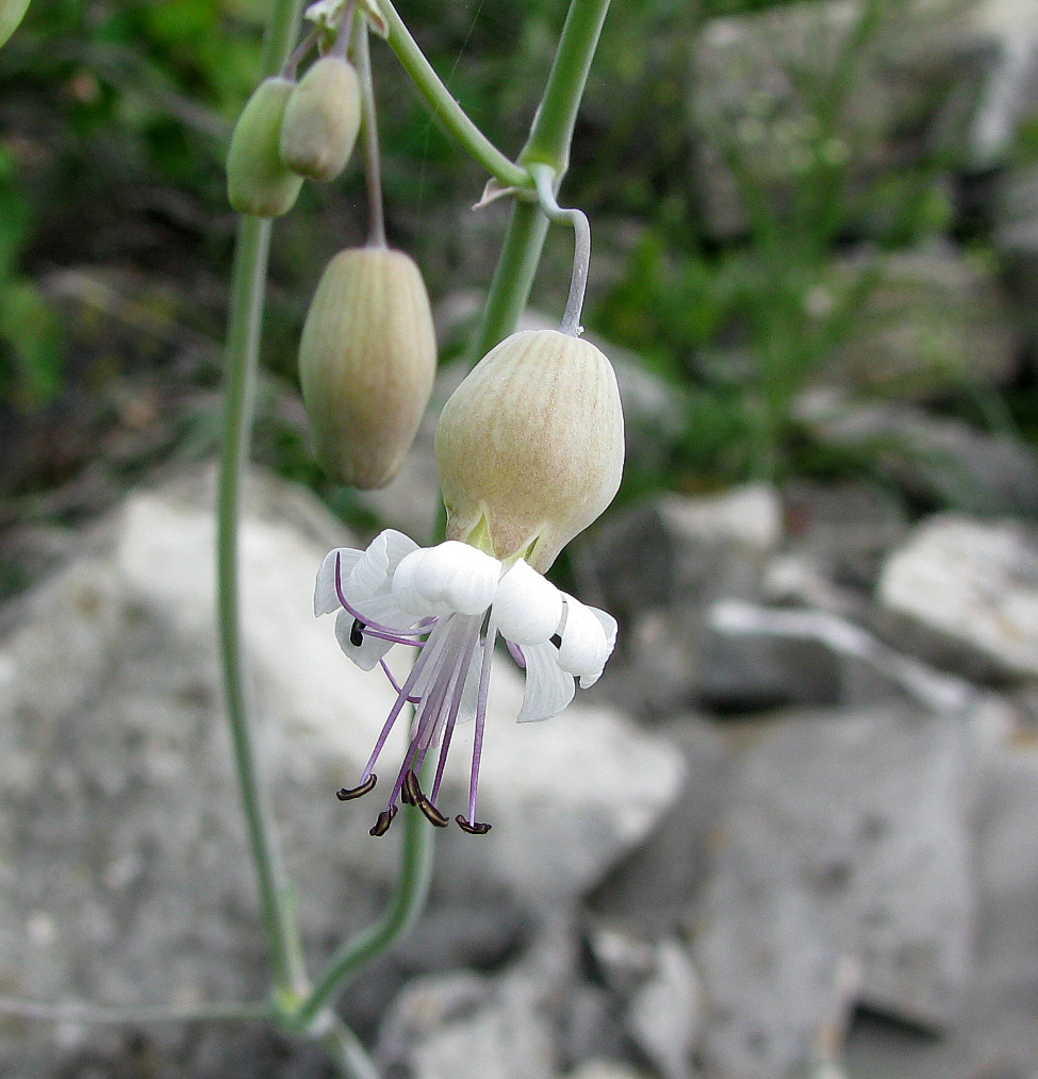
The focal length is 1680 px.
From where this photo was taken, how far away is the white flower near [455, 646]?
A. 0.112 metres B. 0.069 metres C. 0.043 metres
A.
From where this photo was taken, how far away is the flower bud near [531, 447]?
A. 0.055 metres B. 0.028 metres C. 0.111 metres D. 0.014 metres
C.
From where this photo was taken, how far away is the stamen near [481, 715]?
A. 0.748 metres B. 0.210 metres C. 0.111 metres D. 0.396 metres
C.
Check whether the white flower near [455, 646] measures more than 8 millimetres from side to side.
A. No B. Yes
B.
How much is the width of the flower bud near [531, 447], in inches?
0.5 inches
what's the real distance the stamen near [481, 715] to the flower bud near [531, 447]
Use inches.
0.7 inches
